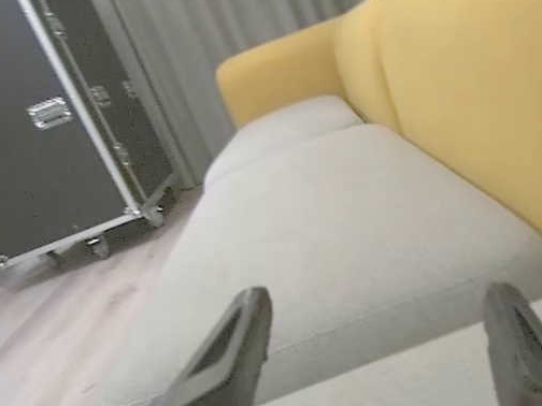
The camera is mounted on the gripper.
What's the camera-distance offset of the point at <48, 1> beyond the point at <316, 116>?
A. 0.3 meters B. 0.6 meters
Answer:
B.
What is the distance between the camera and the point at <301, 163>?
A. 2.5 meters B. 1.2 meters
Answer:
B.
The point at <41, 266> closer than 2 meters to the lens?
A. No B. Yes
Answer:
A.
